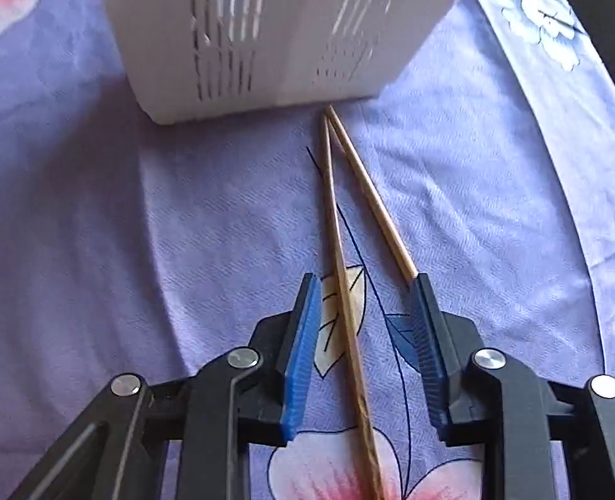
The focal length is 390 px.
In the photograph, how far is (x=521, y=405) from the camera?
62mm

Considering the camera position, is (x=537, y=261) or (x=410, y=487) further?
(x=537, y=261)

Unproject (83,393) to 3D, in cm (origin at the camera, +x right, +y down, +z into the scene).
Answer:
(-10.6, 7.0, 15.1)

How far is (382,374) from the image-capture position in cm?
17.8

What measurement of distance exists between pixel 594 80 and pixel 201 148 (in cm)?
32.9

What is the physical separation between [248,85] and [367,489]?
199 millimetres

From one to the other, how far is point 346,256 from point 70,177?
0.144 m

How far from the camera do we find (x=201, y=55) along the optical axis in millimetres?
129

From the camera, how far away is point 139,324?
0.532 ft

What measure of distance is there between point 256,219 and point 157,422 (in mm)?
117

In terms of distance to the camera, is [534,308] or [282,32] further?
[534,308]

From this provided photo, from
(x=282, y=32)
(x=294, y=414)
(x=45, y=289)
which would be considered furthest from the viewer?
(x=45, y=289)

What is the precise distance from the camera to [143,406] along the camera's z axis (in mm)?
74

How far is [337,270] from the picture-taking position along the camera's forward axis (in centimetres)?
17.9

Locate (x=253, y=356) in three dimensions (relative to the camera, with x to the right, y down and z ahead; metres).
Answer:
(-0.013, 0.025, 0.087)

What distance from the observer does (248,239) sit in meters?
0.178

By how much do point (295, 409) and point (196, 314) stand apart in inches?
3.97

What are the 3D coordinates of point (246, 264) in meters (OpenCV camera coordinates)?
(-0.028, 0.007, 0.176)

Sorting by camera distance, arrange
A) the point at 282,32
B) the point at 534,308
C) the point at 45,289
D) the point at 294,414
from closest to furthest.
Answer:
1. the point at 294,414
2. the point at 282,32
3. the point at 45,289
4. the point at 534,308

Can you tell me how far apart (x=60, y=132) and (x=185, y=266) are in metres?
0.100

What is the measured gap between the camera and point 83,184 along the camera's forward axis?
16.7 centimetres

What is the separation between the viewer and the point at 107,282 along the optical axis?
163 mm

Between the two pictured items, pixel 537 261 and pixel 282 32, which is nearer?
pixel 282 32
